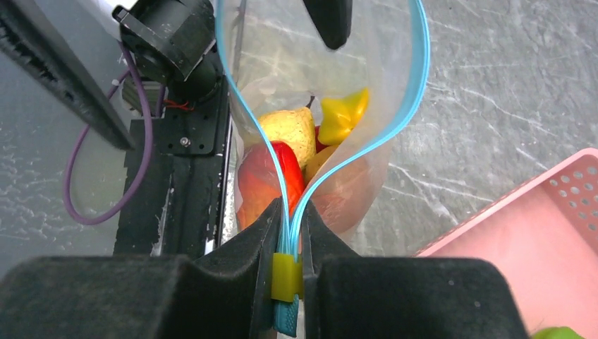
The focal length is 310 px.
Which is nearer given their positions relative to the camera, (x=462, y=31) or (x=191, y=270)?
(x=191, y=270)

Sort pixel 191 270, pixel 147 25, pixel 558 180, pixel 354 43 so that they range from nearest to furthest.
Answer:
pixel 191 270 → pixel 147 25 → pixel 558 180 → pixel 354 43

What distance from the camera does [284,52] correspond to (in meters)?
0.43

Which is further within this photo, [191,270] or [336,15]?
[336,15]

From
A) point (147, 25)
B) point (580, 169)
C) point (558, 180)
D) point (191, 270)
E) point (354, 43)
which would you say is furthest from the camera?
point (354, 43)

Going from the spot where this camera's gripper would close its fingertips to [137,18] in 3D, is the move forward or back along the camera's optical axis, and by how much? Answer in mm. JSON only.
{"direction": "forward", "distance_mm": 123}

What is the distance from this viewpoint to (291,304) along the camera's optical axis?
9.9 centimetres

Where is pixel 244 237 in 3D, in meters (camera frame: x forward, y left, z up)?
(0.095, 0.019, -0.022)

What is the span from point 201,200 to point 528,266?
1.275 feet

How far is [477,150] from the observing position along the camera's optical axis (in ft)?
1.27

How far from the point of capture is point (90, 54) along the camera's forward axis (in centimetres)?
43.2

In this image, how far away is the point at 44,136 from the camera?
39.8 cm

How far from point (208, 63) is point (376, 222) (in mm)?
277

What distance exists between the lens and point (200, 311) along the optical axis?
4.4cm

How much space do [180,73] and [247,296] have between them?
289 mm

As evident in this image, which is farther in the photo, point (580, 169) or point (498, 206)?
point (580, 169)

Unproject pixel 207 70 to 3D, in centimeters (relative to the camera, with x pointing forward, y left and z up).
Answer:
(36.7, 11.6, 11.7)

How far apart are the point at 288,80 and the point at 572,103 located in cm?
38.1

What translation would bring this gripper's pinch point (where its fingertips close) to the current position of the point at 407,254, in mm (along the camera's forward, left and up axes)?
(204, -125, -81)

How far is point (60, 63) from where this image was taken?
3.24 inches

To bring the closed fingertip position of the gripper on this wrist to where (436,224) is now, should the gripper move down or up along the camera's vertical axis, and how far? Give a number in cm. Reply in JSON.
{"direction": "down", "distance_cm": 4.8}

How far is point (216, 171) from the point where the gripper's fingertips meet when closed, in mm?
257

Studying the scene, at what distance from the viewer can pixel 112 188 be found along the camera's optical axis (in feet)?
1.23

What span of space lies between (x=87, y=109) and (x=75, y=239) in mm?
358

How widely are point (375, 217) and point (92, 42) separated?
0.47 m

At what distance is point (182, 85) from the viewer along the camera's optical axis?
357mm

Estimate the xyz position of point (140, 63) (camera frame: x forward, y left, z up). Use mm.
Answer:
(307, 166, 105)
